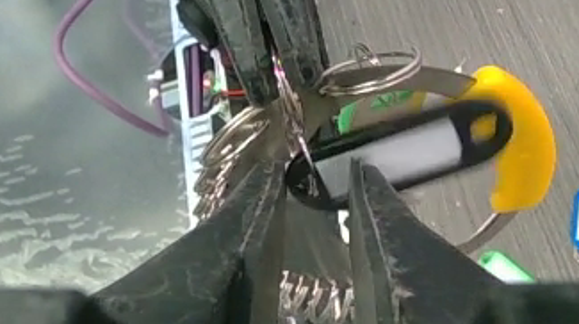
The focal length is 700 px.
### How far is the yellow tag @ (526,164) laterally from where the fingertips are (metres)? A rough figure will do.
0.05 metres to the right.

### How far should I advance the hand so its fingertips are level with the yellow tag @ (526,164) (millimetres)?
13 millimetres.

